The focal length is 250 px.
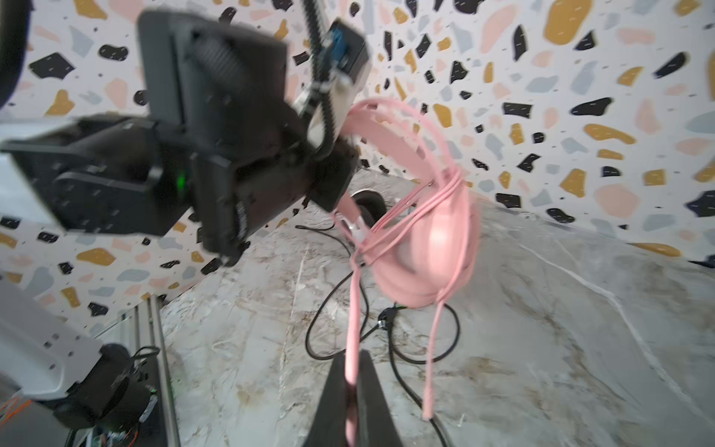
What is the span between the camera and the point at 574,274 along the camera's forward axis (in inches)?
16.41

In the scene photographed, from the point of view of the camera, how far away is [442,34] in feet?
1.675

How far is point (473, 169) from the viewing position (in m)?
0.617

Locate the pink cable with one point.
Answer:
[354, 309]

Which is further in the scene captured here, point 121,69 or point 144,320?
point 144,320

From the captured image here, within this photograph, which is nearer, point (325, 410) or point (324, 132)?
point (325, 410)

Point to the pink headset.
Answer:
(437, 248)

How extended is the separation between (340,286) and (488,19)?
0.541 meters

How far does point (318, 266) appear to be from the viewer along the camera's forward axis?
589 mm

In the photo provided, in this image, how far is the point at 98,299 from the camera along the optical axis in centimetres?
60.2

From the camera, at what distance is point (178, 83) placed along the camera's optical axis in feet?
0.422

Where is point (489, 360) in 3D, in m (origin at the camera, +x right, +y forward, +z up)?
(0.195, 0.356, -0.185)

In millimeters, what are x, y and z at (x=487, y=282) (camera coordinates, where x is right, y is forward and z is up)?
(241, 445, -102)

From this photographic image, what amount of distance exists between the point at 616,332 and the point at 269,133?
49.1cm

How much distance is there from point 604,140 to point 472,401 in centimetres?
43.9

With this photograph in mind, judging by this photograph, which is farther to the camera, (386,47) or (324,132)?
(386,47)

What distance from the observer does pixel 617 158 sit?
0.411 metres

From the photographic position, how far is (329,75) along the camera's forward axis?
18.7 centimetres

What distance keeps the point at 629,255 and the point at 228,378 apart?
710 millimetres
